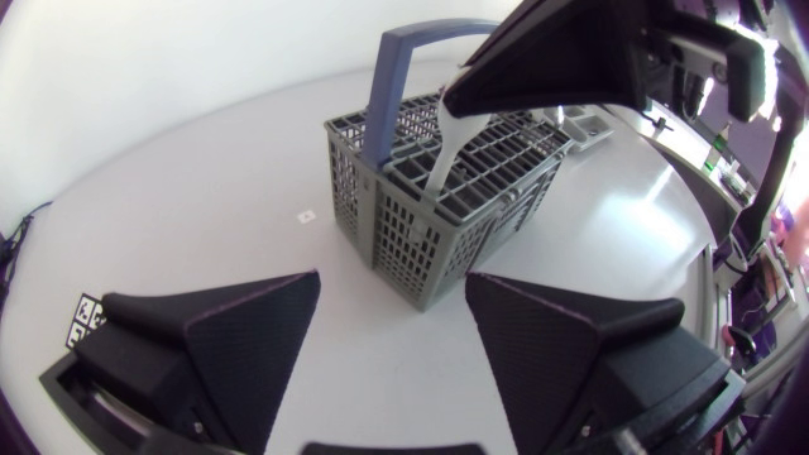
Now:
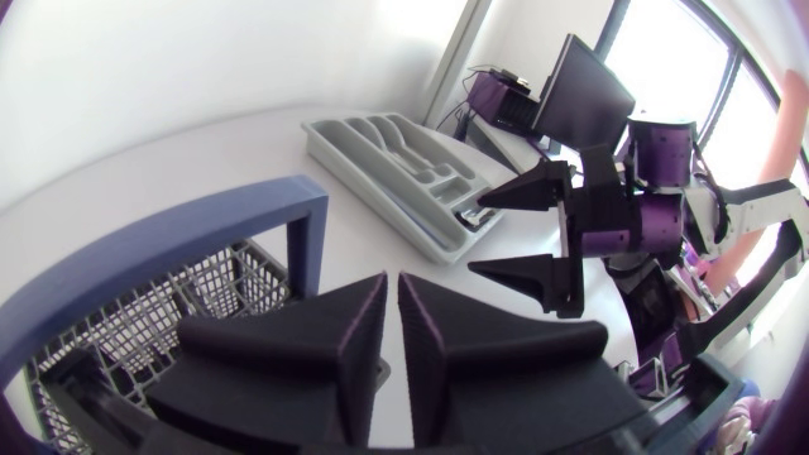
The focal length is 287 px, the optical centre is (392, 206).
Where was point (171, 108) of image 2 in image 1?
[347, 54]
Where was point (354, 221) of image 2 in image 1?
hidden
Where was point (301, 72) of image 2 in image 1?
hidden
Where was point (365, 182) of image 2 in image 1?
hidden
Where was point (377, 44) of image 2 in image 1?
[491, 13]
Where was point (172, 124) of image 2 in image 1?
[347, 67]
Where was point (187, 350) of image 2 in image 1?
on the gripper
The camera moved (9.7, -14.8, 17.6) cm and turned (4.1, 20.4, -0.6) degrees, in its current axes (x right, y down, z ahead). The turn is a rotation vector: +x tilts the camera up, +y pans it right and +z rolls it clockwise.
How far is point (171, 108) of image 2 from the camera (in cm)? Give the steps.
Match in image 1: (347, 54)
Lens distortion: too large to triangulate
Depth by eye ≈ 40.5 cm
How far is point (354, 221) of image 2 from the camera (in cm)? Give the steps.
Match in image 1: hidden, so can't triangulate
Depth by eye ≈ 42.1 cm
